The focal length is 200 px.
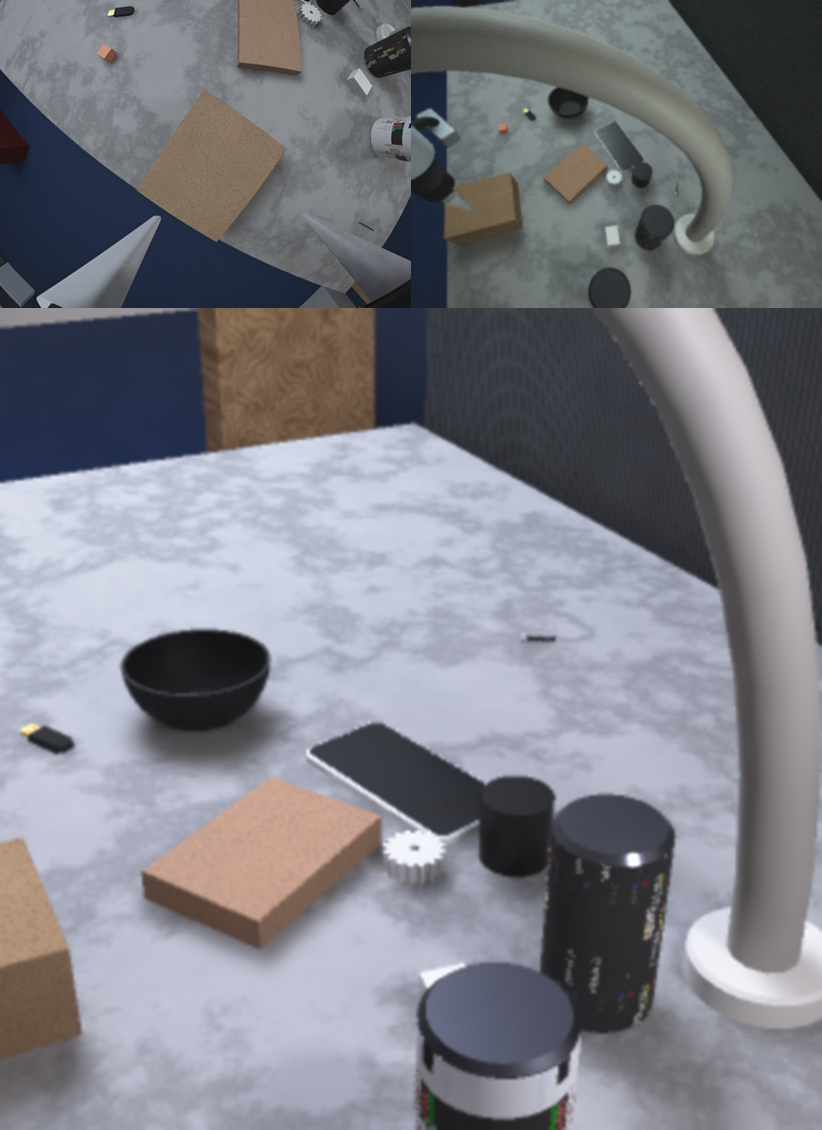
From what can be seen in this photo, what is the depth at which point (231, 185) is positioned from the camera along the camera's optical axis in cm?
21.6

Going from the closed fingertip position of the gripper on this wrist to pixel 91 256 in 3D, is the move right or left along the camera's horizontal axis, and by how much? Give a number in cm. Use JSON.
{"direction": "left", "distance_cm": 72.9}

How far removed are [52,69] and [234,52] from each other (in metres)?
0.33

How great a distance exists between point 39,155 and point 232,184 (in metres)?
1.26

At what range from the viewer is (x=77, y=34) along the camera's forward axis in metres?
0.26

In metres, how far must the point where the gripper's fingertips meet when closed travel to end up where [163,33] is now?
0.28

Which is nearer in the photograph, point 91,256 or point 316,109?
point 316,109

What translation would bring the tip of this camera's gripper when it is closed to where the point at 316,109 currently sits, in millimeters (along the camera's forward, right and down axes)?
(149, 155, -112)

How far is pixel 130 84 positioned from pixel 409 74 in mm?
607

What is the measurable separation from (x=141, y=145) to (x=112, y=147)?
50mm

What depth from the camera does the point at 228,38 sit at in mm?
258

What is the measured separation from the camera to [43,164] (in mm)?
903

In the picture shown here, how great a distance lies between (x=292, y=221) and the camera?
0.28 m

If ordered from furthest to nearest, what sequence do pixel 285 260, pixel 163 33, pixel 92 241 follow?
pixel 92 241
pixel 285 260
pixel 163 33

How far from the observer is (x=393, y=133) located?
0.21m

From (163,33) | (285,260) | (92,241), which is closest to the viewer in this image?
(163,33)

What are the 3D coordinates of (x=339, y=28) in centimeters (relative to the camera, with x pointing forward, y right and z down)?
(24.9, 24.9, -23.5)

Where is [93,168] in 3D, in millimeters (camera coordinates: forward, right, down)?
(899, -579, 78)

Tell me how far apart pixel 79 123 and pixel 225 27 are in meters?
0.28

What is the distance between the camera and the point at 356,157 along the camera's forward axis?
0.893ft

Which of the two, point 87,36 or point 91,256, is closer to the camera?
point 87,36

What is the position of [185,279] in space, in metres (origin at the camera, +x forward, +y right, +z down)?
(0.955, -0.112, 0.724)

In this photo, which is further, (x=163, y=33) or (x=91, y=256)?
(x=91, y=256)

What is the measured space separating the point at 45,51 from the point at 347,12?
0.61m

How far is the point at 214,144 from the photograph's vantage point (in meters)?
0.21

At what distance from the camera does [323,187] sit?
27.8 centimetres

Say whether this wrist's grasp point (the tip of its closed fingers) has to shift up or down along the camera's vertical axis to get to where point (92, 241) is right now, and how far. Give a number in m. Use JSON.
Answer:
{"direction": "down", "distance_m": 0.484}
